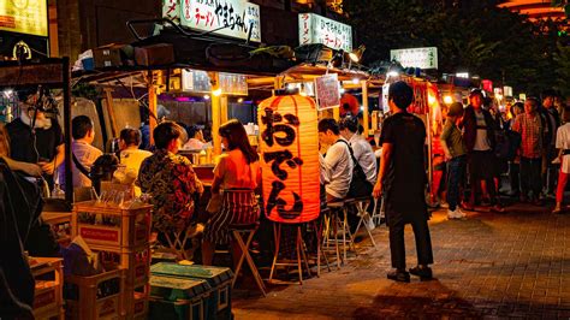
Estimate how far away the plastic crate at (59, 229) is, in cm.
501.2
